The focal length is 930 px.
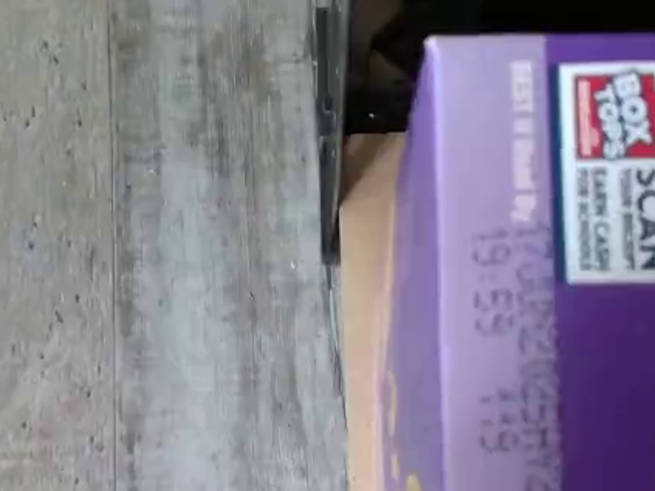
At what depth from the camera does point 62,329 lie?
0.37 meters

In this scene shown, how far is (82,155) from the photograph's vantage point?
388mm

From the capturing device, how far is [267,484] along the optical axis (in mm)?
364

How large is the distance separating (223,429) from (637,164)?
28.7cm

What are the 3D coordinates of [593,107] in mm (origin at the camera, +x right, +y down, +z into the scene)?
(29, -15, 104)

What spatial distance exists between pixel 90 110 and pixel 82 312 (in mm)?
85

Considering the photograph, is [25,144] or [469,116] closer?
[469,116]

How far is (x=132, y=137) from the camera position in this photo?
39.0 centimetres

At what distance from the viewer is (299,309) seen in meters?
0.38

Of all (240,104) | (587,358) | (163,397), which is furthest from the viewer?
(240,104)

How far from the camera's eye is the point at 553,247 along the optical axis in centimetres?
10.2

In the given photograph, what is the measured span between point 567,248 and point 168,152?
305mm

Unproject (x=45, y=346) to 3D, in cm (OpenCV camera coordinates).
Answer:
(-11.3, 4.0, 37.2)

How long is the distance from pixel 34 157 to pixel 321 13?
0.433ft

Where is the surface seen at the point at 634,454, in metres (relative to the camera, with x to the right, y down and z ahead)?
(0.032, 0.022, 0.097)

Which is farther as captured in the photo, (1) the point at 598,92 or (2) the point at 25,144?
(2) the point at 25,144

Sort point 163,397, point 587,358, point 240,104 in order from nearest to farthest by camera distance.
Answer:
1. point 587,358
2. point 163,397
3. point 240,104

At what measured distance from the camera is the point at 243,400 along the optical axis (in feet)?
1.21

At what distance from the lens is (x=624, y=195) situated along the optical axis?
0.335 feet

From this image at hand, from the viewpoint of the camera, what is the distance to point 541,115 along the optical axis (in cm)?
10.4

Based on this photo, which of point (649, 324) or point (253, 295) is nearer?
point (649, 324)

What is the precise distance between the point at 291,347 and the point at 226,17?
0.471ft

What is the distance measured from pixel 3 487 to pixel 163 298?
0.310 feet
